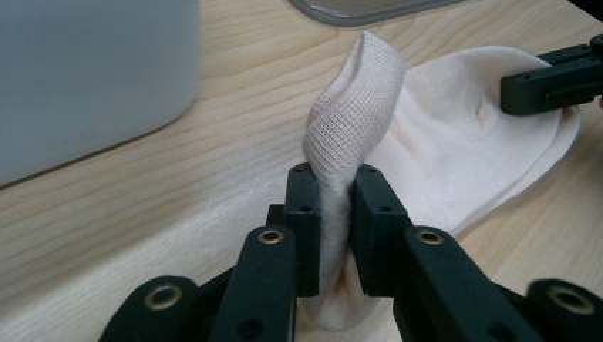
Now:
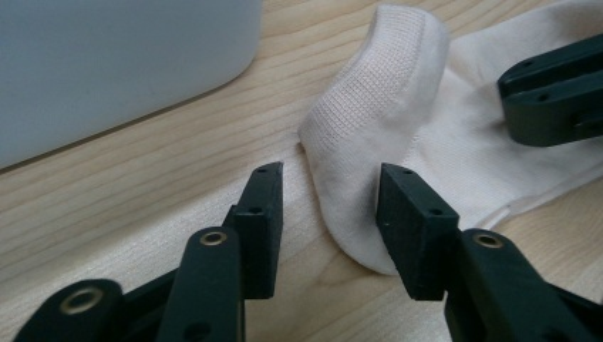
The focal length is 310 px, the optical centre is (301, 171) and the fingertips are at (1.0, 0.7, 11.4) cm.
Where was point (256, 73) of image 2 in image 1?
[195, 114]
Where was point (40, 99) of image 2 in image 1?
out of view
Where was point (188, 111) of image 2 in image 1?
[123, 154]
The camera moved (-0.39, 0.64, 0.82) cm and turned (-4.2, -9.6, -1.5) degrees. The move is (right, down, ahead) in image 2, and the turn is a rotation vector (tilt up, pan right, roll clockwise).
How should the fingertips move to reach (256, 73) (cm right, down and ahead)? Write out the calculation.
Same point in image 1: (195, 114)
Lens distortion: small
Corrected for the turn = (195, 114) rotated by (4.2, 9.6, 1.5) degrees = (251, 91)
Disparity in y = 91 - 73 = 18 px
Pixels from centre = 91 - 171 = -80 px
Depth = (focal length × move down - pixels from centre × move ahead) / disparity = (310 × 0.64 - (-80) × 0.82) / 18 = (198.4 - (-65.6)) / 18 = 264 / 18 = 14.7 cm
Right of the camera = (x - centre x) × depth / focal length = (256 - 301) × 14.7 / 310 = -2.1 cm
Down from the camera = (y - centre y) × depth / focal length = (73 - 171) × 14.7 / 310 = -4.6 cm
Offset = (right, down, depth) - fingertips = (-2.1, -4.6, 14.7) - (1.0, 0.7, 11.4) = (-3.1, -5.3, 3.3) cm
Between the fingers? no
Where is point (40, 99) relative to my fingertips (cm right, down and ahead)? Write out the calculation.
Same point in image 1: out of view, so can't triangulate
Estimated depth ≈ 9.4 cm
Right of the camera = (x - centre x) × depth / focal length = (40 - 301) × 9.4 / 310 = -7.9 cm
Down from the camera = (y - centre y) × depth / focal length = (99 - 171) × 9.4 / 310 = -2.2 cm
Offset = (right, down, depth) - fingertips = (-7.9, -2.2, 9.4) - (1.0, 0.7, 11.4) = (-8.9, -2.9, -2.0) cm
Between the fingers? no
